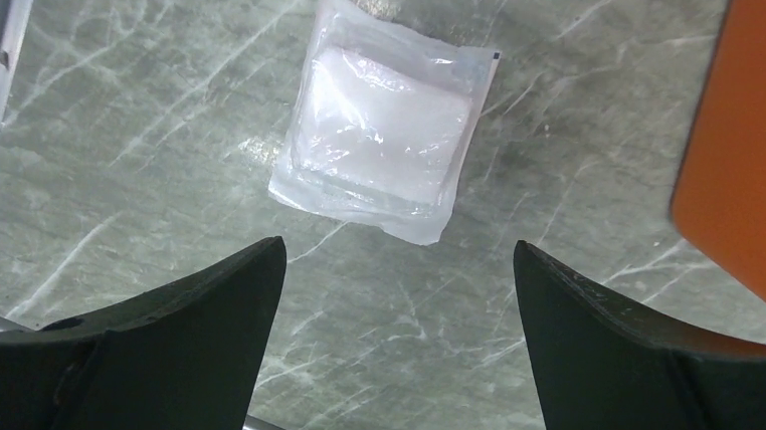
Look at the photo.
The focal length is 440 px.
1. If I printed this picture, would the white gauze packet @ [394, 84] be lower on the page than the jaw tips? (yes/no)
No.
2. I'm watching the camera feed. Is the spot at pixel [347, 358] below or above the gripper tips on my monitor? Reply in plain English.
In the picture, the spot at pixel [347, 358] is below the gripper tips.
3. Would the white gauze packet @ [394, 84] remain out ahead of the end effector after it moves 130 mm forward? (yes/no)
no
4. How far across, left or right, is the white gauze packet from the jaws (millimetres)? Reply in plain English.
5 mm left.
